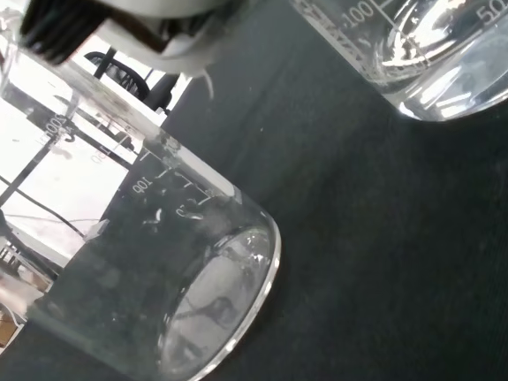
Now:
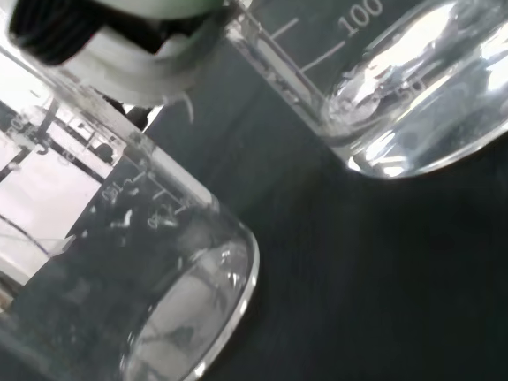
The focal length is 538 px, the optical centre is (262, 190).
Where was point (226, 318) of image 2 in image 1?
[253, 298]
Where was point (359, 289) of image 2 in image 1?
[370, 272]
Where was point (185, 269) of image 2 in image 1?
[213, 254]
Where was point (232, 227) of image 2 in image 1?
[254, 215]
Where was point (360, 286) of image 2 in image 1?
[371, 270]
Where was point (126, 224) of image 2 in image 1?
[157, 219]
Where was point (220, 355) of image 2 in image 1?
[247, 333]
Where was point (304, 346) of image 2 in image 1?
[321, 324]
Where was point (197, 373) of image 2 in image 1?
[228, 349]
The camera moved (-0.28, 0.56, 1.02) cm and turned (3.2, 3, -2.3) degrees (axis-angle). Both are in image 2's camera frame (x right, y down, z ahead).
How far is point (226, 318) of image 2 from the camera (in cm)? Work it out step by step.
Same point in image 1: (253, 298)
Lens distortion: small
With the camera's turn undone = (253, 298) rotated by (-3.2, -3, 2.3) degrees = (219, 329)
Disparity in y = 329 - 318 = 11 px
Pixels from centre = 329 - 190 = 139 px
Depth = (focal length * move down - pixels from centre * move ahead) / disparity = (538 * 0.56 - 139 * 1.02) / 11 = (301.28 - 141.78) / 11 = 159.5 / 11 = 14.5 cm
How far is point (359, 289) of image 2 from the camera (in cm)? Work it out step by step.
Same point in image 1: (370, 272)
Lens distortion: small
With the camera's turn undone = (370, 272) rotated by (-3.2, -3, 2.3) degrees = (338, 306)
Disparity in x = 338 - 359 = -21 px
Pixels from centre = 338 - 262 = 76 px
Depth = (focal length * move right - pixels from centre * move ahead) / disparity = (538 * (-0.28) - 76 * 1.02) / (-21) = (-150.64 - 77.52) / (-21) = -228.16 / (-21) = 10.9 cm
